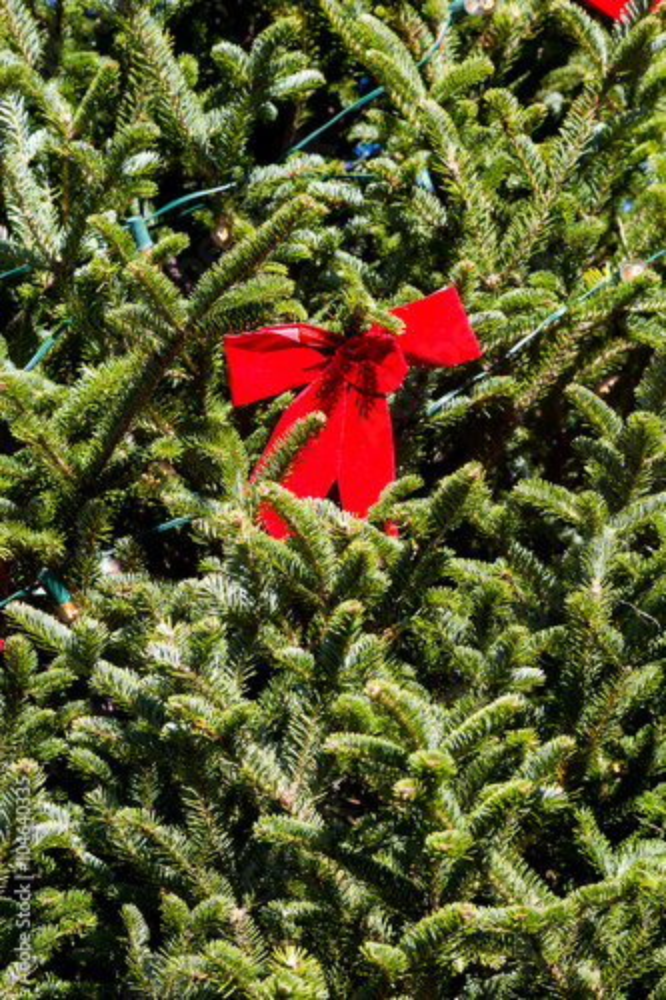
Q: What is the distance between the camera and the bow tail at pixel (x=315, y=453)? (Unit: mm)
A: Somewhere near 842 millimeters.
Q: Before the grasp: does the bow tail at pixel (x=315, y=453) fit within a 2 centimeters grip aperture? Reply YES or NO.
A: NO.
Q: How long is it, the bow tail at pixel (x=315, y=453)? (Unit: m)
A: Approximately 0.090 meters.
